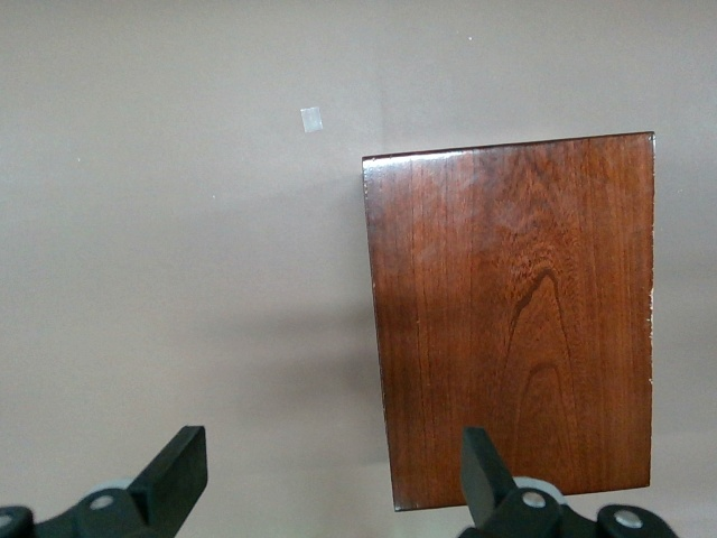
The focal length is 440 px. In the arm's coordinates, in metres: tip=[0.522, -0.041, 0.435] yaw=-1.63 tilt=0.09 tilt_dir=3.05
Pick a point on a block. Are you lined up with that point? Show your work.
Block: pixel (511, 251)
Spot straight below the gripper: (355, 262)
Offset right in the image ~ 0.143 m
Offset up in the image ~ 0.039 m
Image right, in the arm's axes = (cos(yaw), sin(yaw)) = (cos(-1.63), sin(-1.63)) = (-0.059, -0.998)
Image up, in the arm's axes = (-sin(yaw), cos(yaw)) = (0.998, -0.059)
Move = offset right * image right + offset up * image up = 0.143 * (-0.059, -0.998) + 0.039 * (0.998, -0.059) = (0.030, -0.145) m
Target = tip + move = (0.522, -0.041) + (0.030, -0.145) = (0.552, -0.186) m
Distance to move = sqrt(0.030**2 + (-0.145)**2) = 0.148 m
Lined up (within 0.02 m)? 0.148 >= 0.02, so no
